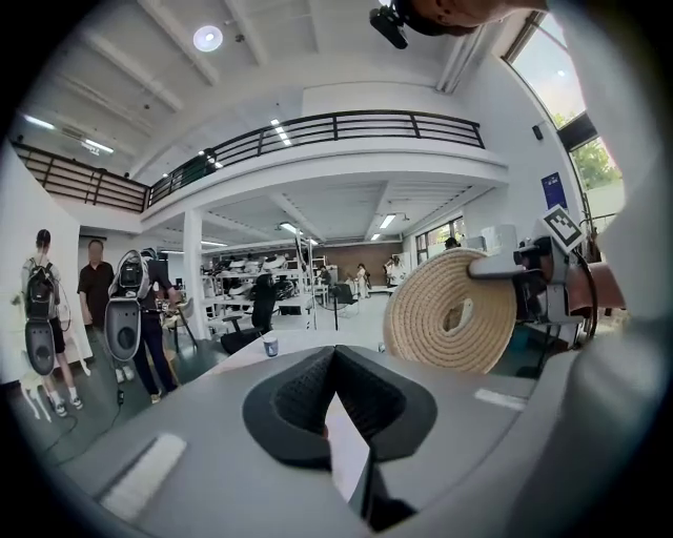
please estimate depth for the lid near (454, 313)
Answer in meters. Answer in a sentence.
In camera coordinates, the lid near (454, 313) has a depth of 0.184 meters.
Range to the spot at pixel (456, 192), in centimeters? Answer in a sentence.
Along the camera's viewing axis, the spot at pixel (456, 192) is 276.9 centimeters out.
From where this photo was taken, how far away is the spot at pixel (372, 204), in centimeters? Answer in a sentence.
The distance from the camera to the spot at pixel (372, 204) is 353.9 centimeters.
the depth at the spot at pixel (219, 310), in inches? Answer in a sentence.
In camera coordinates, the spot at pixel (219, 310) has a depth of 117.4 inches.
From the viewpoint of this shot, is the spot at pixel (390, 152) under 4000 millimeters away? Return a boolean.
True
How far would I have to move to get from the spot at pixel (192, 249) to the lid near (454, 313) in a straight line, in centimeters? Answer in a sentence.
The vector from the spot at pixel (192, 249) to the lid near (454, 313) has a length of 328.7 centimeters.
